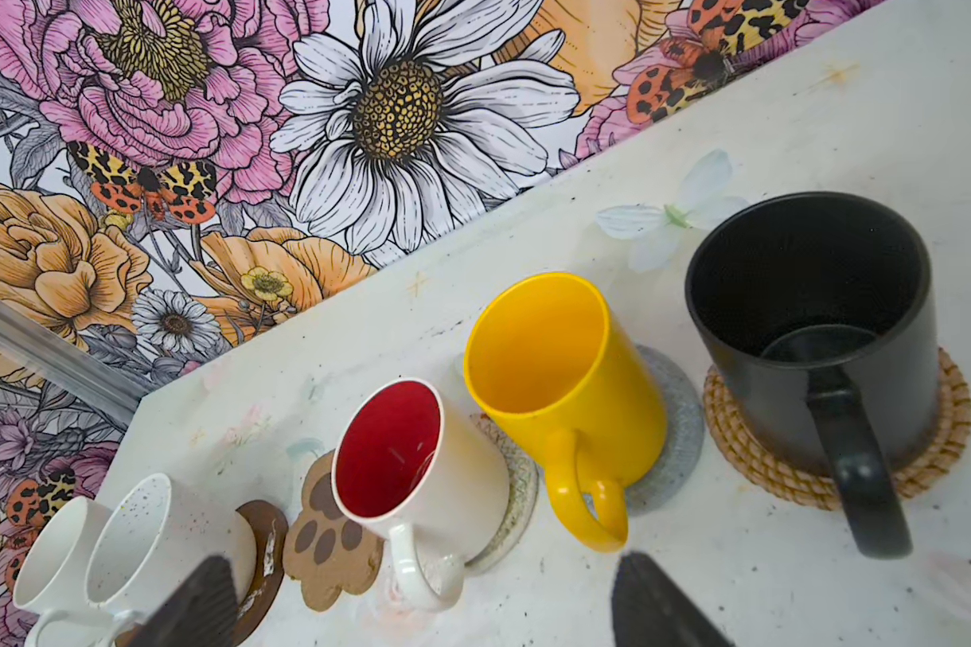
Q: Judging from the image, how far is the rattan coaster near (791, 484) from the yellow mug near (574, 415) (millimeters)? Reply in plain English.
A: distance from the rattan coaster near (791, 484) to the yellow mug near (574, 415) is roughly 113 millimeters
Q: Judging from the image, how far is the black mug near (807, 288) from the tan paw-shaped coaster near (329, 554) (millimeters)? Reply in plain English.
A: distance from the black mug near (807, 288) to the tan paw-shaped coaster near (329, 554) is roughly 349 millimeters
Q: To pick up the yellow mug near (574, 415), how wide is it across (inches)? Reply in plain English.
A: The breadth of the yellow mug near (574, 415) is about 2.8 inches.
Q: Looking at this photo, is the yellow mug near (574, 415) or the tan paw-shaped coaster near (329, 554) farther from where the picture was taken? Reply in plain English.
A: Between the yellow mug near (574, 415) and the tan paw-shaped coaster near (329, 554), the object deeper in the scene is the tan paw-shaped coaster.
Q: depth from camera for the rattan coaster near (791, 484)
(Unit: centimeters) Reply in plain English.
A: The range from the camera to the rattan coaster near (791, 484) is 25.6 centimeters.
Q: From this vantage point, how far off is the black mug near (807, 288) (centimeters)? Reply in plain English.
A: The z-distance from the camera to the black mug near (807, 288) is 25.8 centimeters.
